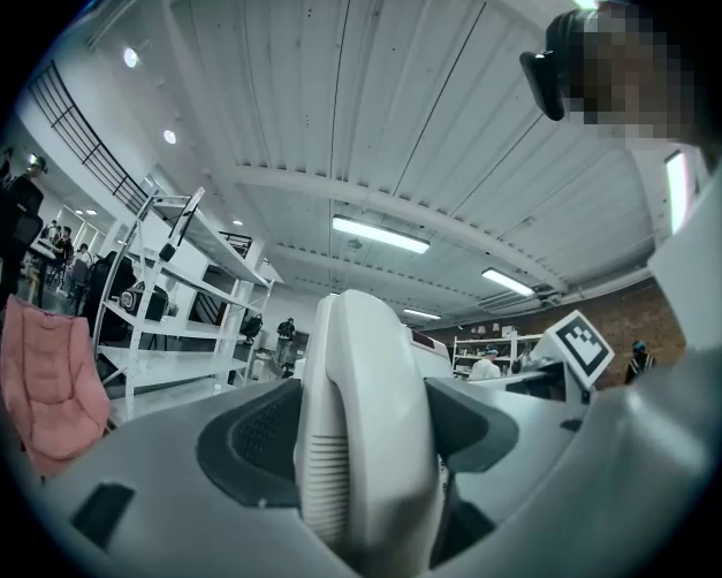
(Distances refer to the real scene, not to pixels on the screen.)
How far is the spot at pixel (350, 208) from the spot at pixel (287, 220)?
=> 4.0 ft.
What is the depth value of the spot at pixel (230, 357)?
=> 7.6 ft.
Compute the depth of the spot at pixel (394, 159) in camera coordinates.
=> 4.7 ft.
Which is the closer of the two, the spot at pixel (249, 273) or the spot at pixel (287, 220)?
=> The spot at pixel (249, 273).
